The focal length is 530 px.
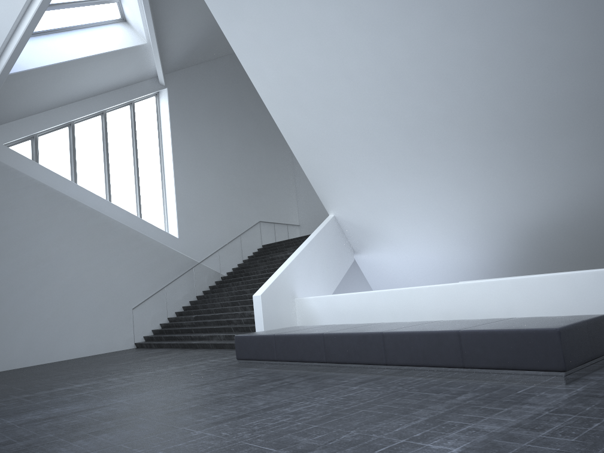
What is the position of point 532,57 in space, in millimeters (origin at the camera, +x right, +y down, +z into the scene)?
(3914, -2867, 9029)

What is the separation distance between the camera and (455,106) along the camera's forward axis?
10893 mm

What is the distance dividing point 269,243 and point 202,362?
1383 cm

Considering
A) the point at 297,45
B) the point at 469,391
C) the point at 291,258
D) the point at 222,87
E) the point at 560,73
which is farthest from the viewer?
the point at 222,87

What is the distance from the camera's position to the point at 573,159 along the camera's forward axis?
33.9 feet

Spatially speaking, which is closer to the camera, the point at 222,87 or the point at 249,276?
the point at 249,276

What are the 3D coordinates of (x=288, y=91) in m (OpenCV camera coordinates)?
(-0.34, -3.45, 13.61)

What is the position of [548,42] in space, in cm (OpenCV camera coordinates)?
(400, -299, 865)

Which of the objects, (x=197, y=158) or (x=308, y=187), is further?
(x=308, y=187)

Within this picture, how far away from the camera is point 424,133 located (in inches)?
476

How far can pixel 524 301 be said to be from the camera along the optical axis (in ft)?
31.1

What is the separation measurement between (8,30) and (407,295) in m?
10.6

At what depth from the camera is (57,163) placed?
16648 mm

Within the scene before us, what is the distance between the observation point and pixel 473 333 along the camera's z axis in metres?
6.08

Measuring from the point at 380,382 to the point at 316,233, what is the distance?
9921mm

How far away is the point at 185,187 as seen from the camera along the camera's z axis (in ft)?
67.2

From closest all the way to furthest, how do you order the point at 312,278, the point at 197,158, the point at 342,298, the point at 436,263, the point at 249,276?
the point at 342,298 < the point at 312,278 < the point at 436,263 < the point at 249,276 < the point at 197,158

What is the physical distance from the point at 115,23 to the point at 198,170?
630 centimetres

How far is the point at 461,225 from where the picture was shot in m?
14.3

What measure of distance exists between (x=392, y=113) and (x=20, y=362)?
455 inches

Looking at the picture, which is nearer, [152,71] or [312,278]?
[312,278]

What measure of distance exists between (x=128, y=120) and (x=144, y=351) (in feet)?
28.4

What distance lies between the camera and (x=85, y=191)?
16617mm
